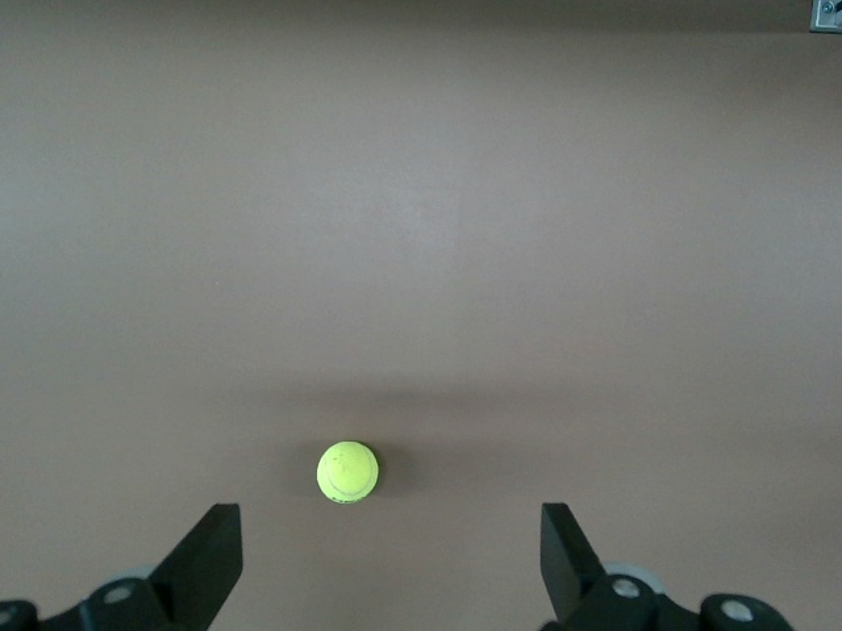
How far should the hand move laterally to line up with the ball, in cm? A rough figure will do. Number only. Use signs: + is right.

-7

Moving forward 20 cm along where it's aimed, does the hand stay short of the ball?

Yes.

